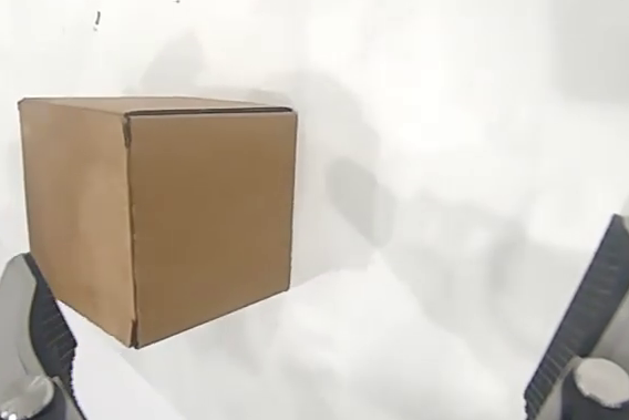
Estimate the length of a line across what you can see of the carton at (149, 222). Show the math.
Actual size ≈ 11.3 cm
Edge pixels: (28, 223), (292, 221)
Apparent size = sqrt((292 - 28)^2 + (223 - 221)^2) = 264 px
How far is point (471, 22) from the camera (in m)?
0.171
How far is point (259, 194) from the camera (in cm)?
21.3
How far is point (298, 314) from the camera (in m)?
0.239
